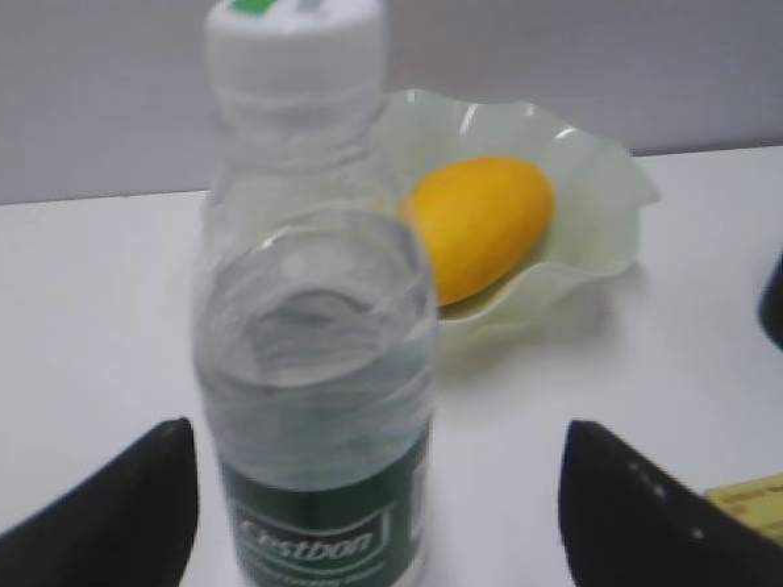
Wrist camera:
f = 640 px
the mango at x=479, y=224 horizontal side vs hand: right
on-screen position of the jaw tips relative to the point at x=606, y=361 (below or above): below
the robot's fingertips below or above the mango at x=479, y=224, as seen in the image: below
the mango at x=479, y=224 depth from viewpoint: 13 inches
